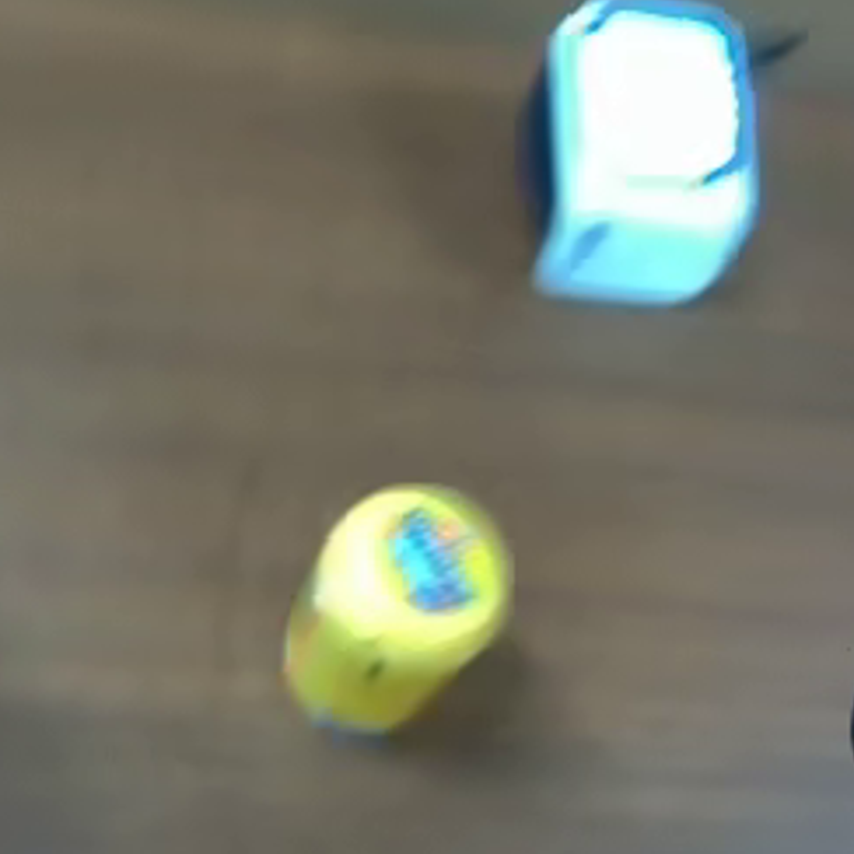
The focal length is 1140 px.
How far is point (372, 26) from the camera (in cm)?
64.7
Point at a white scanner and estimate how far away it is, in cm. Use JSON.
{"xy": [642, 141], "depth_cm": 52.4}
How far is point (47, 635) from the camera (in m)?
0.407
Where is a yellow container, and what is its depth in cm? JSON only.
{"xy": [397, 607], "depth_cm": 33.7}
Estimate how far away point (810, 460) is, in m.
0.518
